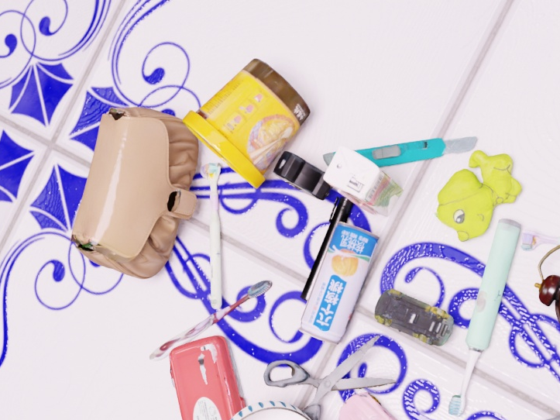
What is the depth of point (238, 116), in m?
0.792
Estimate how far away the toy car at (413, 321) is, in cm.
79.8
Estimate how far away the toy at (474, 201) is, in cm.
79.8
